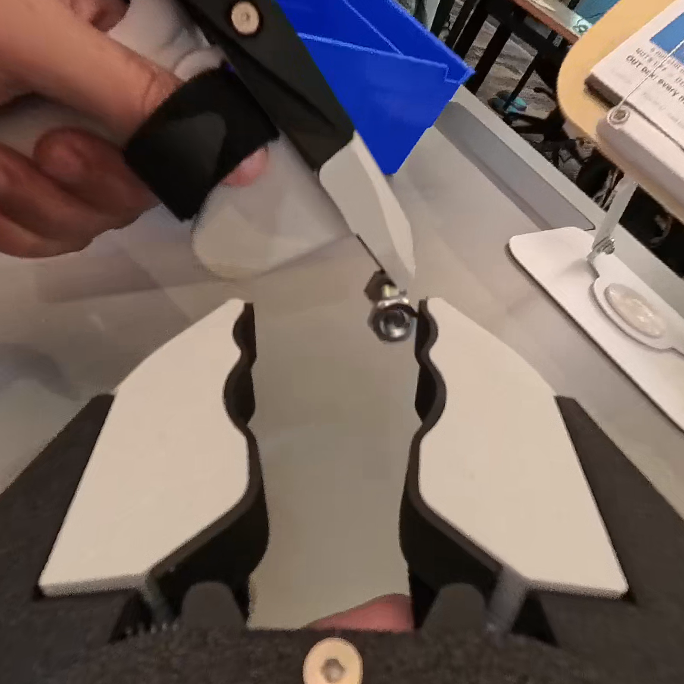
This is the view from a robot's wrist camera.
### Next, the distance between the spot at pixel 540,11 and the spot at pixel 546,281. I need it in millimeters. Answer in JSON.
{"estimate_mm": 2274}

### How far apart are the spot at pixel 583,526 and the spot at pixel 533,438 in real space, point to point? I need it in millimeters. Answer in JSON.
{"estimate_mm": 17}

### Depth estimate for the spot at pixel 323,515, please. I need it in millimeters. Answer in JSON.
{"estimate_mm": 206}

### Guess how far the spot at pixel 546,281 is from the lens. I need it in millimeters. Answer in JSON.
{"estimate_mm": 417}

